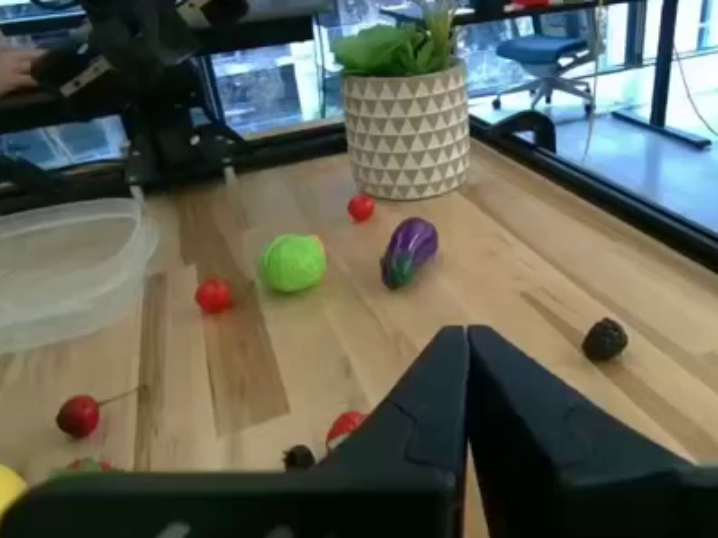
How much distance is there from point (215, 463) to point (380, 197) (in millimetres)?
358

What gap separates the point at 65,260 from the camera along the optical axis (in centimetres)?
57.1

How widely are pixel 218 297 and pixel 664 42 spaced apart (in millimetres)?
2738

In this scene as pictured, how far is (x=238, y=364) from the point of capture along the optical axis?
0.399 m

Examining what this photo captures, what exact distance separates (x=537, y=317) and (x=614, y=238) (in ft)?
0.452

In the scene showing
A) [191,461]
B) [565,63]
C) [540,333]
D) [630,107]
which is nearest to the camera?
[191,461]

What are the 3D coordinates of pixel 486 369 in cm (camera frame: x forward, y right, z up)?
(8.4, 1.9, -1.5)

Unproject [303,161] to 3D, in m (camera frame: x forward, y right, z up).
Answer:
(0.762, -0.070, 0.140)

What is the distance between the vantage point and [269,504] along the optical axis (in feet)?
0.119

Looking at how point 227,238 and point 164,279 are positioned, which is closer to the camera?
point 164,279

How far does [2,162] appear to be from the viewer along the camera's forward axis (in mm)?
670

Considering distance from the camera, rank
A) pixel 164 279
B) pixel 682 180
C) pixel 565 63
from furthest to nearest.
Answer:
pixel 565 63 → pixel 682 180 → pixel 164 279

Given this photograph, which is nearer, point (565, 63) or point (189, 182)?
point (189, 182)

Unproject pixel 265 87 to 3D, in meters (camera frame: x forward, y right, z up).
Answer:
(3.092, -0.483, 0.955)

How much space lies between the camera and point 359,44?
22.67 inches

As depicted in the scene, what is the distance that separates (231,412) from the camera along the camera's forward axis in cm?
35.8

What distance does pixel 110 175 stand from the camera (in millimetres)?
732

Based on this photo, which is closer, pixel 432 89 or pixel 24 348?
pixel 24 348

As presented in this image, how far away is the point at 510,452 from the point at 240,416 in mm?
303

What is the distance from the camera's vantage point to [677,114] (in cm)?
287.6

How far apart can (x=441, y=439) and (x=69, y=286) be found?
1.720ft

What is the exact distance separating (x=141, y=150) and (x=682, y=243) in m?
0.592

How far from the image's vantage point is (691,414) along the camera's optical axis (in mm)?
305
